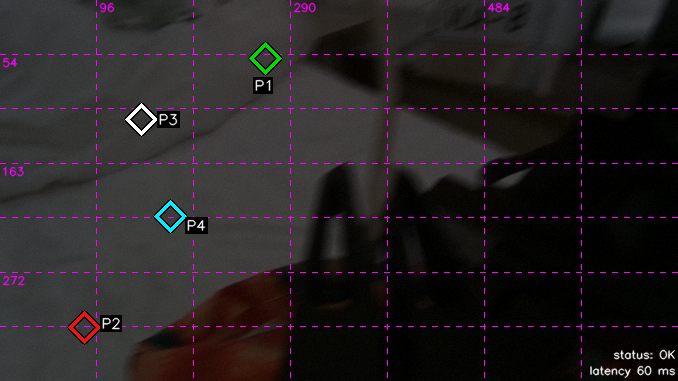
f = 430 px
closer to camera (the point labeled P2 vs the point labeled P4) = The point labeled P2.
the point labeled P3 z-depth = 30.5 in.
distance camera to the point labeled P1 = 37.6 in.
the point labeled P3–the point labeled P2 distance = 16.0 in.
